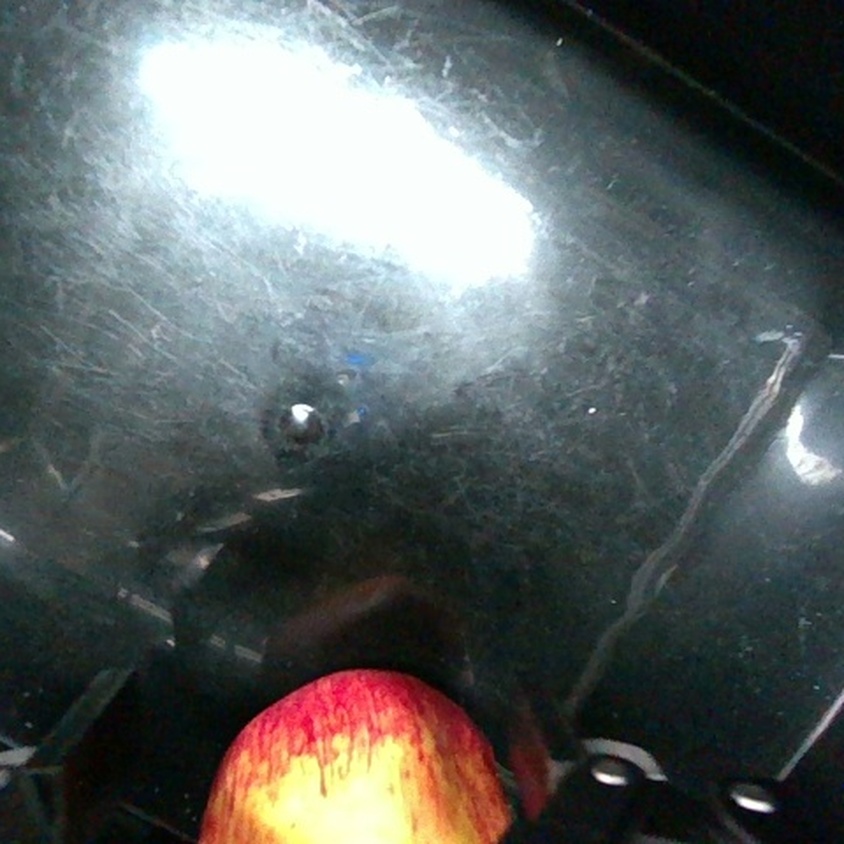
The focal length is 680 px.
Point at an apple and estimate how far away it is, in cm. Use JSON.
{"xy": [366, 756], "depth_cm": 13.4}
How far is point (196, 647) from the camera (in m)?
0.173
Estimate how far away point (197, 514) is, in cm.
16.8
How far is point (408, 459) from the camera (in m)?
0.164
